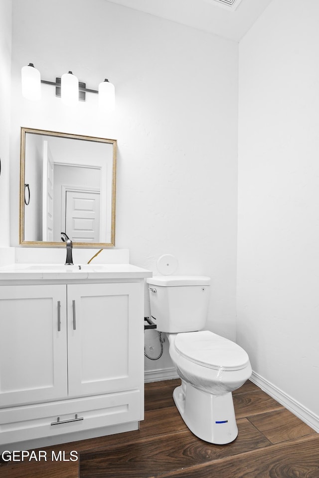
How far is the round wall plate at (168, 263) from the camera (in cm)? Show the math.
Endpoints: (156, 265), (178, 265)
Actual size ≈ 15.2 cm
Size in the image = 178 - 156 = 22 px
Focal length ≈ 290 px
Distance from the camera = focal length · actual size / size in the image = 290 · 15.2 / 22 = 200.4 cm
